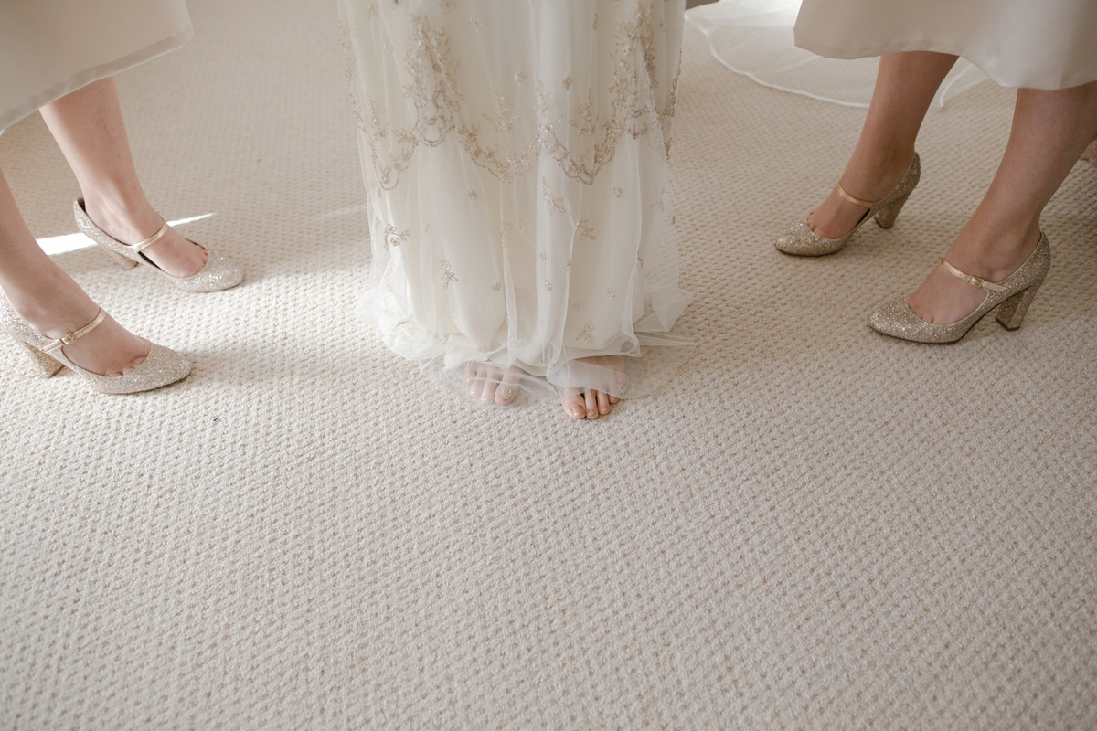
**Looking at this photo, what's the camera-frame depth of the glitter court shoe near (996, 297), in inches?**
38.7in

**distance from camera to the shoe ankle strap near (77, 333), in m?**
0.958m

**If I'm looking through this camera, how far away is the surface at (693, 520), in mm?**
863mm

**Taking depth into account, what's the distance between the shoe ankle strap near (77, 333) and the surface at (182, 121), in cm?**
62.0cm

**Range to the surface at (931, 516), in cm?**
86.1cm

